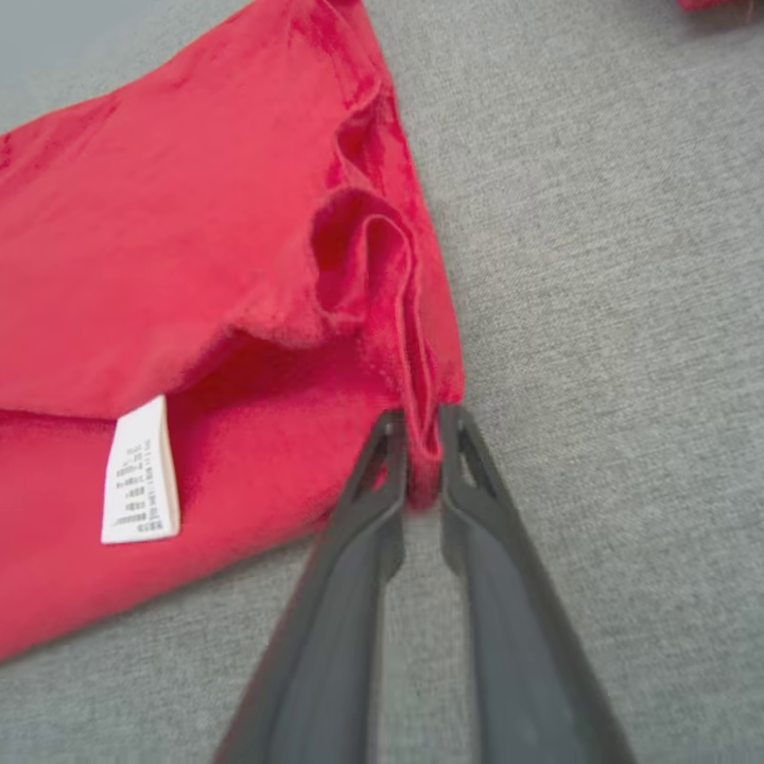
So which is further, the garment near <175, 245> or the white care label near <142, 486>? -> The garment
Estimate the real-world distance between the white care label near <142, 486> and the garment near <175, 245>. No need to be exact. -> ~0.09 m
